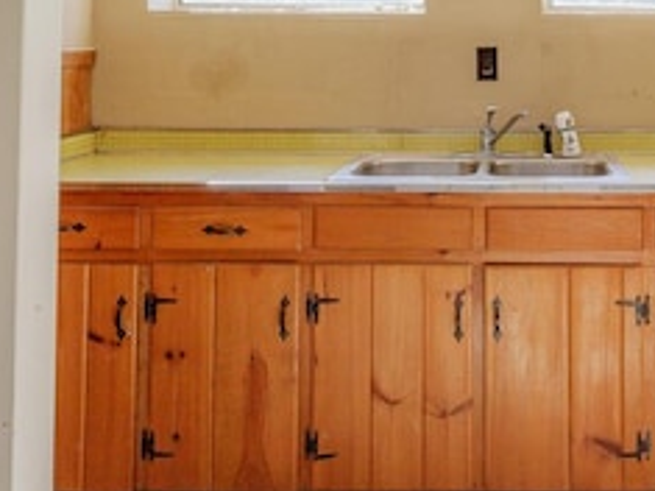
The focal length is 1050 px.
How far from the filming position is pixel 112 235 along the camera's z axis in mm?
2947

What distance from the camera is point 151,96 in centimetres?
363

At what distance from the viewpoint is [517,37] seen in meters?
3.40

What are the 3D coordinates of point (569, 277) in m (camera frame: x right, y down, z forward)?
(0.65, 0.09, 2.73)

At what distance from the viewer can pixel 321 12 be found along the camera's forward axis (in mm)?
3504

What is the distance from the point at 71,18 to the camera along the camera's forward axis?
348cm

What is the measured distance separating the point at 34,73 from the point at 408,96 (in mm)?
2062

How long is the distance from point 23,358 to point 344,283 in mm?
1382

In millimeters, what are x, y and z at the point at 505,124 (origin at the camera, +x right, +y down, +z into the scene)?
(588, -400, 3397)

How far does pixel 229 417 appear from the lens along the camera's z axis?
291cm

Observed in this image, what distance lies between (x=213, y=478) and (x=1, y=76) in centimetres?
164

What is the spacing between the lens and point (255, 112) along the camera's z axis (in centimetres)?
356

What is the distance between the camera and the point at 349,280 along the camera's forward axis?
2842 mm

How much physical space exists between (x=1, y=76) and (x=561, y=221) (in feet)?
5.31

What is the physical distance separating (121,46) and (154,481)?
1.48 meters

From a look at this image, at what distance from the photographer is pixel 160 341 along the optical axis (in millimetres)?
2933

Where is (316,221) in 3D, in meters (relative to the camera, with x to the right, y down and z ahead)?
(-0.02, -0.06, 2.85)

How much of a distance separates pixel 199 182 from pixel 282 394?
61 cm
